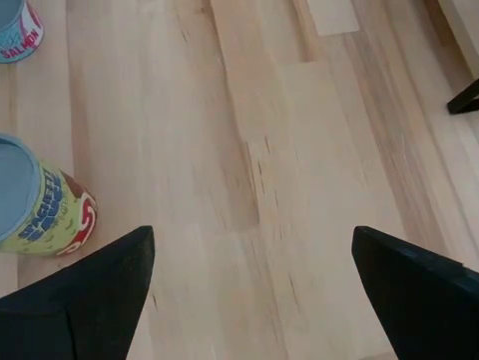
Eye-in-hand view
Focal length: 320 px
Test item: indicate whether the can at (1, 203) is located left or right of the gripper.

Left.

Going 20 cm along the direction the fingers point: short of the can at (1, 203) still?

No.

